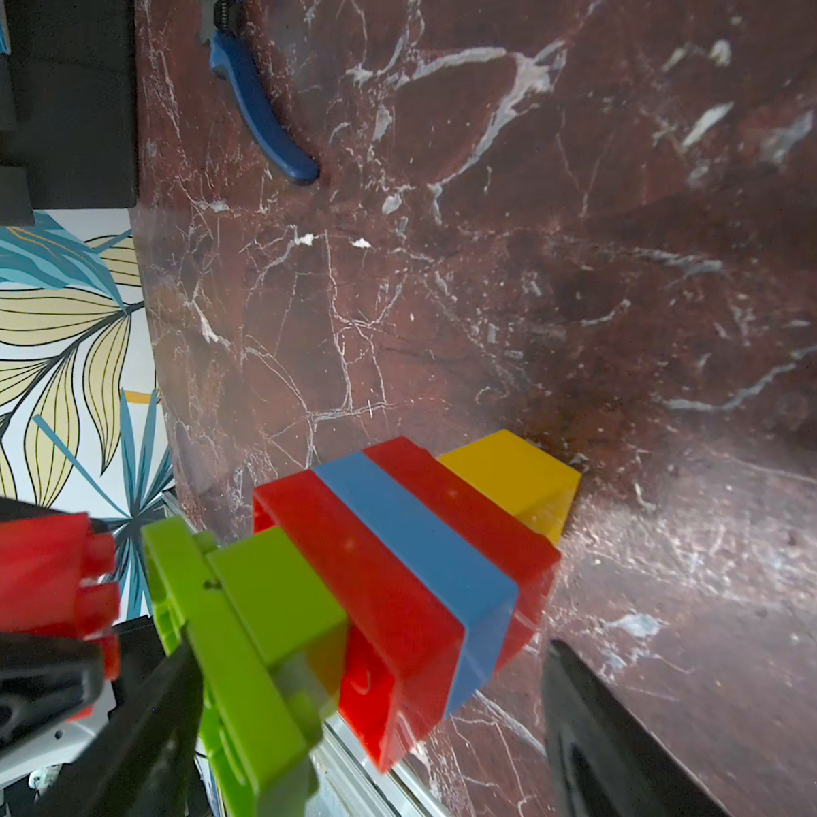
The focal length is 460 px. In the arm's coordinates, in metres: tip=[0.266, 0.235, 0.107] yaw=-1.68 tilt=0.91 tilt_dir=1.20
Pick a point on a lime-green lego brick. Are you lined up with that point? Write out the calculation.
Lime-green lego brick: pixel (292, 614)
Going straight down, the gripper lands at: (373, 663)
Offset right in the image ~ -0.014 m
Offset up in the image ~ 0.009 m
Image right, in the arm's axes = (cos(yaw), sin(yaw)) = (cos(-1.68), sin(-1.68)) = (-0.109, -0.994)
Image up, in the arm's axes = (-sin(yaw), cos(yaw)) = (0.994, -0.109)
Move = offset right * image right + offset up * image up = -0.014 * (-0.109, -0.994) + 0.009 * (0.994, -0.109) = (0.010, 0.013) m
Target = tip + move = (0.266, 0.235) + (0.010, 0.013) = (0.276, 0.248) m
Distance to move = sqrt(0.010**2 + 0.013**2) = 0.016 m
Lined up (within 0.02 m)? 0.016 < 0.02, so yes
